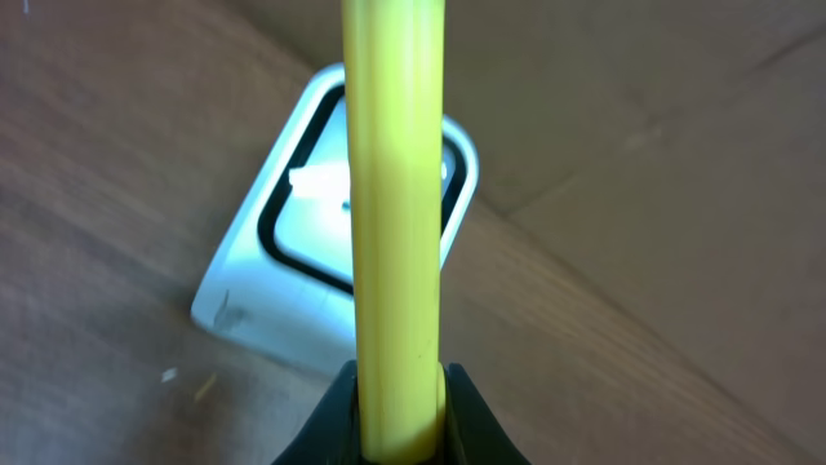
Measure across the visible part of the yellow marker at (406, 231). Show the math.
Real span ≈ 1.4 cm
Edge pixels: (354, 231), (439, 231)
Span in the image = 439 - 354 = 85 px
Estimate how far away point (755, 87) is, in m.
0.190
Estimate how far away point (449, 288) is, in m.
0.272
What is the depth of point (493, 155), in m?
0.281
